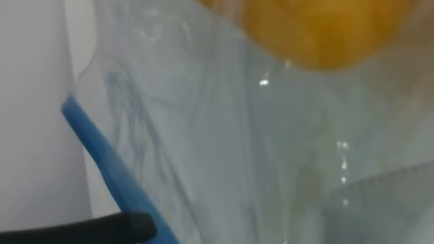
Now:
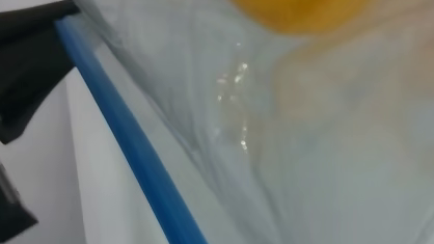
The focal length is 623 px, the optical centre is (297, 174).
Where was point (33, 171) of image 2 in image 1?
[39, 154]
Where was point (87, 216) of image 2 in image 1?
[94, 200]
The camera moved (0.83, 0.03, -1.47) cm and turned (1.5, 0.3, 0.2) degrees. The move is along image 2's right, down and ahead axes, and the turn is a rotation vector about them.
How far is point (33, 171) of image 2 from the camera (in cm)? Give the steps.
In image 1: (39, 154)
Lens distortion: small
With the camera's turn undone = (39, 154) rotated by (-1.5, -0.3, -0.2) degrees = (35, 171)
Shift in x = 35 - 33 = 2 px, too small to triangulate
Depth ≈ 77.0 cm
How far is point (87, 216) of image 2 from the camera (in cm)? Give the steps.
In image 1: (94, 200)
Lens distortion: small
With the camera's turn undone = (94, 200) rotated by (-1.5, -0.3, -0.2) degrees = (90, 217)
Shift in x = 90 - 87 = 3 px, too small to triangulate
Depth ≈ 78.1 cm
